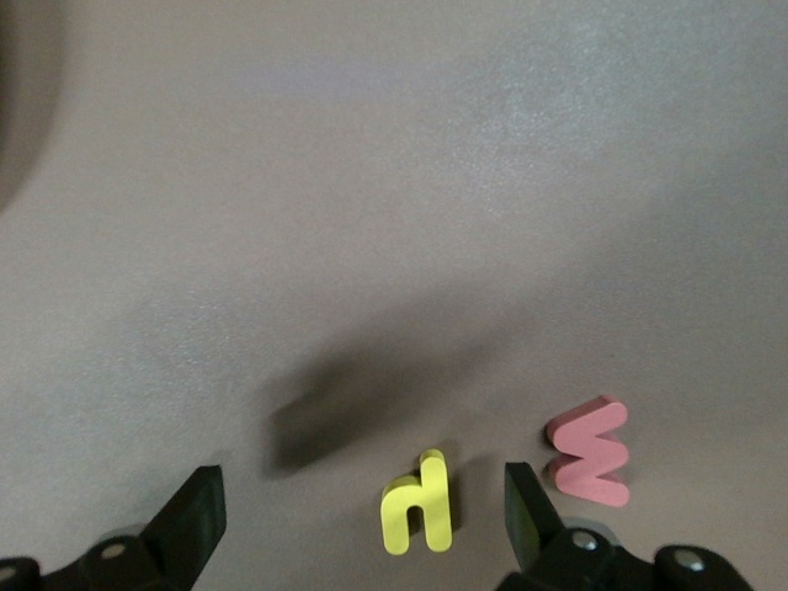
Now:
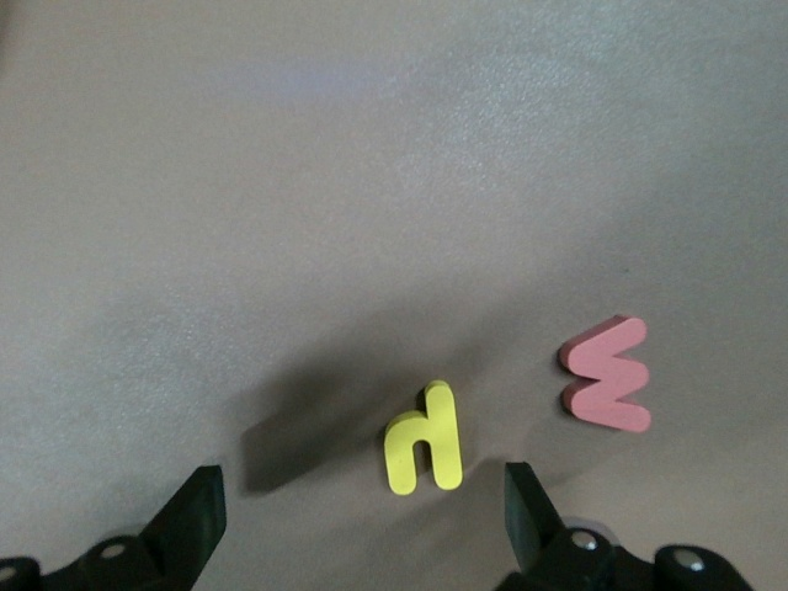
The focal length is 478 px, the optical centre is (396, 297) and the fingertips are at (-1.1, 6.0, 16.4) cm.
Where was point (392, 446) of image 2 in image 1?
[388, 510]
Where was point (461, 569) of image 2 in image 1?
out of view
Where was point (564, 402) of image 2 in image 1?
[549, 475]
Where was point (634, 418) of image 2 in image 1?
[614, 493]
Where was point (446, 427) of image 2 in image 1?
[438, 495]
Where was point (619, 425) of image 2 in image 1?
[600, 499]
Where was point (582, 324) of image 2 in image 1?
[569, 402]
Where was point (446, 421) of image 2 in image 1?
[438, 489]
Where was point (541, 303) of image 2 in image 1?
[530, 382]
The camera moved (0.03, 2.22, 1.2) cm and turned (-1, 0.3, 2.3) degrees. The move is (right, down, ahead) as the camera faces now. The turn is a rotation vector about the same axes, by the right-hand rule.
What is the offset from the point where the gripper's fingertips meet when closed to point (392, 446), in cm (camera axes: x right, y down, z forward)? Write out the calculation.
Same point in image 1: (388, 510)
Lens distortion: small
Without the rotation = (388, 510) rotated by (1, -0.3, -2.3) degrees = (394, 500)
Shift in y = 500 - 446 = 54 px
Pixels from centre = 500 - 297 = 203 px
Depth = (focal length · move down - pixels from centre · move ahead) / shift = (478 · 2.22 - 203 · 1.2) / 54 = (1061.16 - 243.6) / 54 = 817.56 / 54 = 15.1 cm
Right of the camera = (x - centre x) · depth / focal length = (392 - 396) · 15.1 / 478 = -0.1 cm
Down from the camera = (y - centre y) · depth / focal length = (446 - 297) · 15.1 / 478 = 4.7 cm
From the fingertips = (right, down, depth) - fingertips = (-0.1, 4.7, 15.1) - (-1.1, 6.0, 16.4) = (1.0, -1.3, -1.3) cm
Between the fingers? maybe
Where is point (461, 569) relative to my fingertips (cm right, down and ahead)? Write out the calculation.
Same point in image 1: out of view, so can't triangulate
Depth ≈ 16.0 cm
Right of the camera = (x - centre x) · depth / focal length = (461 - 396) · 16.0 / 478 = 2.2 cm
Down from the camera = (y - centre y) · depth / focal length = (569 - 297) · 16.0 / 478 = 9.1 cm
From the fingertips = (right, down, depth) - fingertips = (2.2, 9.1, 16.0) - (-1.1, 6.0, 16.4) = (3.3, 3.1, -0.4) cm
Between the fingers? no
